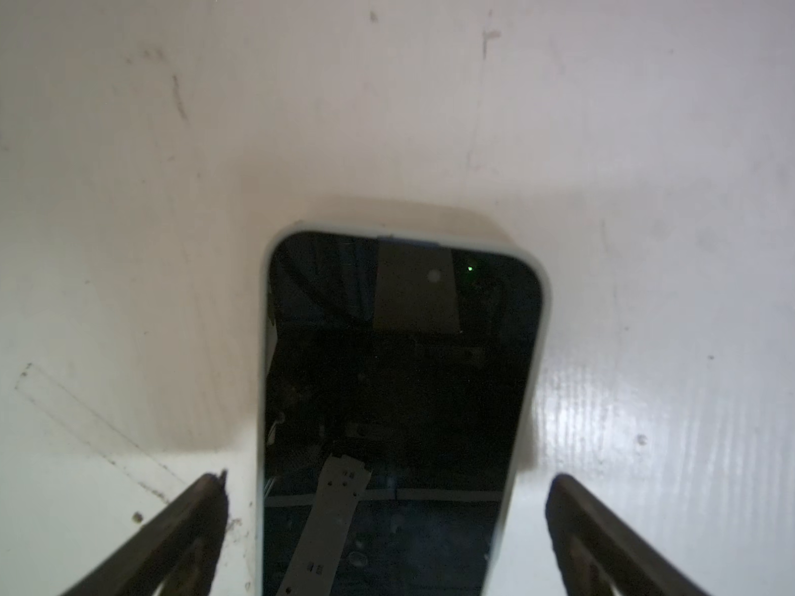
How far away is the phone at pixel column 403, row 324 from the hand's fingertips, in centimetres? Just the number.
4.5
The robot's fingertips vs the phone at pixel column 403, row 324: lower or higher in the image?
lower
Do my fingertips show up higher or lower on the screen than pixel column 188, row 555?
higher
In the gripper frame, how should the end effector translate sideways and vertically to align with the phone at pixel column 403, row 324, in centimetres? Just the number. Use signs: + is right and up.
(0.4, 4.1)
